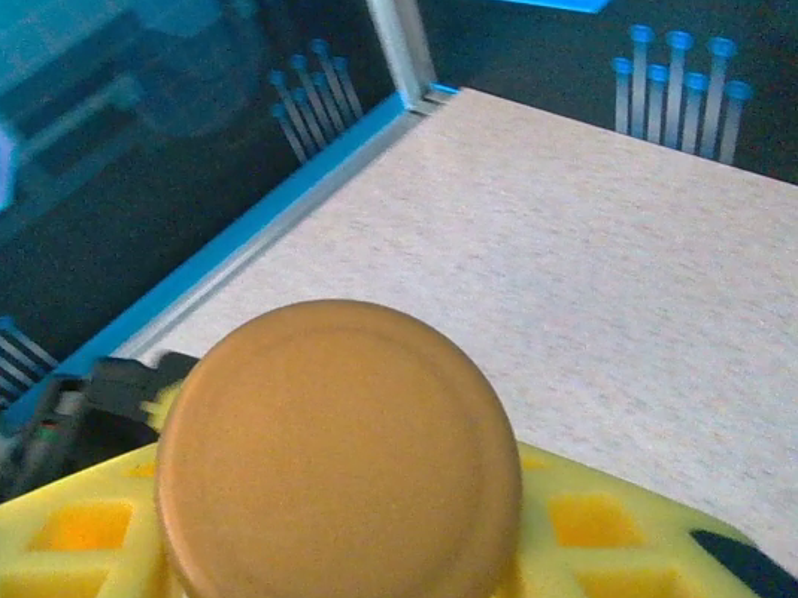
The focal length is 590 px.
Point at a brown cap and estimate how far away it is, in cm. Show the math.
Position in the image: (339, 460)
Edges: (160, 452), (516, 452)
Apparent size = 516 − 160 = 356 px
True size ≈ 3.8 cm
Distance = focal length × true size ÷ apparent size = 590 × 3.8 ÷ 356 = 6.3 cm
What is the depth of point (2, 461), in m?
0.151
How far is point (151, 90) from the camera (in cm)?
66.6
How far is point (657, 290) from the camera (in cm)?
50.8
